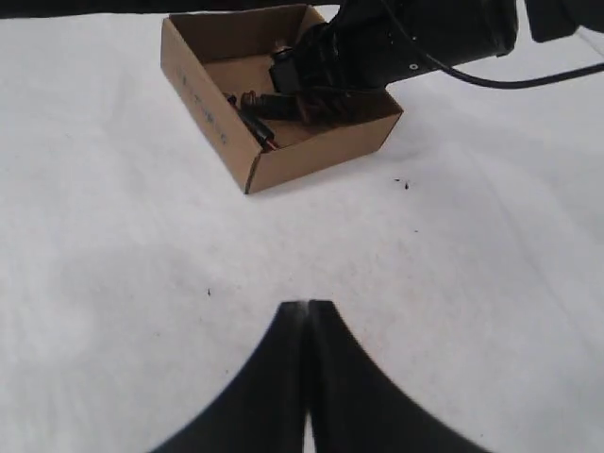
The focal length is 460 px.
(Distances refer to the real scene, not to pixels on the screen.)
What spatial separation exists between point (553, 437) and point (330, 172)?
250mm

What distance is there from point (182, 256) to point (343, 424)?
0.860ft

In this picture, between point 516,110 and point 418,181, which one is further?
point 516,110

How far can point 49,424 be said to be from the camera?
23.7 centimetres

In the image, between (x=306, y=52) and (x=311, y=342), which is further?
(x=306, y=52)

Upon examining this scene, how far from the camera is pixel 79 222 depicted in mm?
306

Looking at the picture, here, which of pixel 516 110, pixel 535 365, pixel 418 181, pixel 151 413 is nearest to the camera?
pixel 151 413

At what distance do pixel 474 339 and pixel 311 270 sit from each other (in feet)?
0.427

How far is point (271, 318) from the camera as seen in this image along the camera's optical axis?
0.307 meters

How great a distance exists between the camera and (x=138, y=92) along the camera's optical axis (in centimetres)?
38.7

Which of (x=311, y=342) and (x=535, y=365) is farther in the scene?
(x=535, y=365)

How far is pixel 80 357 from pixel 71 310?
0.028 metres

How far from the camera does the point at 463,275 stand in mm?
378

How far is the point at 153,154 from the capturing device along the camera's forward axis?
0.355 meters

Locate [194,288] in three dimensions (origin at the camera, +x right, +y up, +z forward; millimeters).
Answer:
(-70, -53, 303)

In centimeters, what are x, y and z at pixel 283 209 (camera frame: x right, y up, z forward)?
(-1.5, -0.3, 36.2)

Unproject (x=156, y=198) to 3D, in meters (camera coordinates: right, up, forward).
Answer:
(-0.105, 0.006, 0.334)

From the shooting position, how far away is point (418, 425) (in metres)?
0.066

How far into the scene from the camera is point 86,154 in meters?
0.338

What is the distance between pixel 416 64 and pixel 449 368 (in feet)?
0.686

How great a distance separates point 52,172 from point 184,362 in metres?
0.160

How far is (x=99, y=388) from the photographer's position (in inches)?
9.99

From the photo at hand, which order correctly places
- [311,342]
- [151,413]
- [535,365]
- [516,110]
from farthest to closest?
[516,110], [535,365], [151,413], [311,342]
